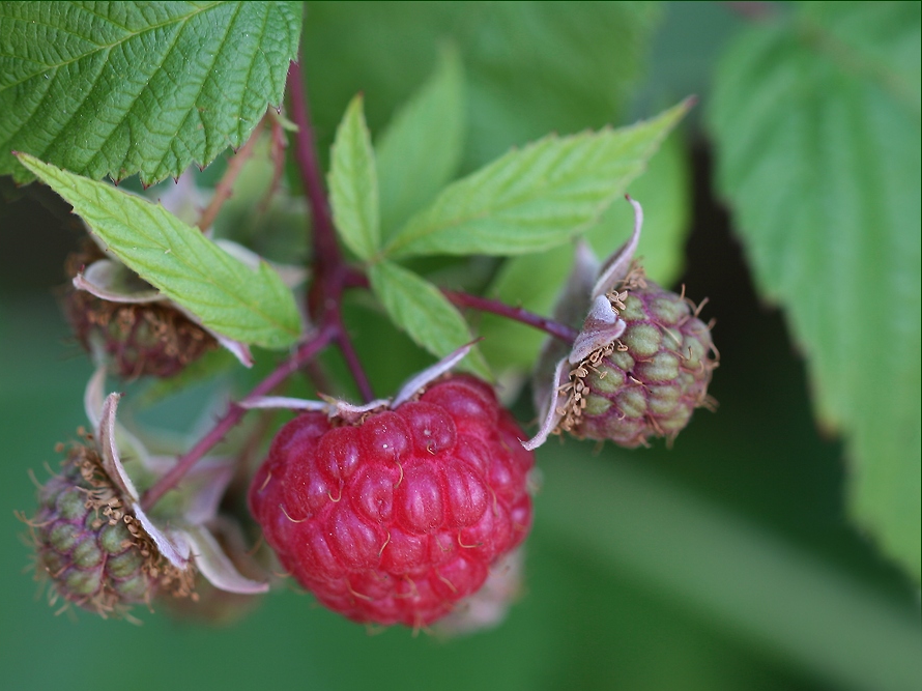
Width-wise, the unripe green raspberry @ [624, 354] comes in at 0.4 inches.
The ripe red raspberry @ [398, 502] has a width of 0.7 inches.
